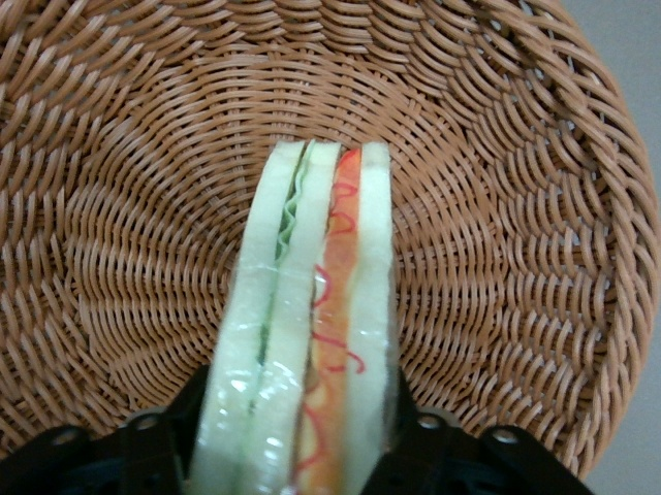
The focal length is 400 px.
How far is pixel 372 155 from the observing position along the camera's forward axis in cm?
15.1

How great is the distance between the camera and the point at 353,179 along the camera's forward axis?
0.471 ft

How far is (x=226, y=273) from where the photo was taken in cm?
19.7

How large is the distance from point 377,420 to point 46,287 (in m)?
0.180

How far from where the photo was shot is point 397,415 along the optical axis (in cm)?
12.0

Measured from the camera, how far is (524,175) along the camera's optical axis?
165 millimetres

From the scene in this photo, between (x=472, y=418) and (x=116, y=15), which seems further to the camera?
(x=472, y=418)

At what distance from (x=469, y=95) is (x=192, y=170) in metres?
0.127

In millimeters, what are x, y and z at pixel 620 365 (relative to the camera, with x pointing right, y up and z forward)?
(108, -42, 150)

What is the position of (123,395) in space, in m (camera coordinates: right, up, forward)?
(-0.114, -0.077, 0.216)

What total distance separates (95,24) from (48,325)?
142 mm

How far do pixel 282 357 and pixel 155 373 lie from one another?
0.127 metres

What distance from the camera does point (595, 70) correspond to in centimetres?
12.9

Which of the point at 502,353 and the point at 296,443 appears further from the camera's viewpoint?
the point at 502,353

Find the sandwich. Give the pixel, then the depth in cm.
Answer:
(310,310), 12.0 cm

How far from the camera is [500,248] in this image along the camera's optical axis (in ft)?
0.620

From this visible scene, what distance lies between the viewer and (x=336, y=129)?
181 millimetres

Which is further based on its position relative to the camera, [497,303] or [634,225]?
[497,303]
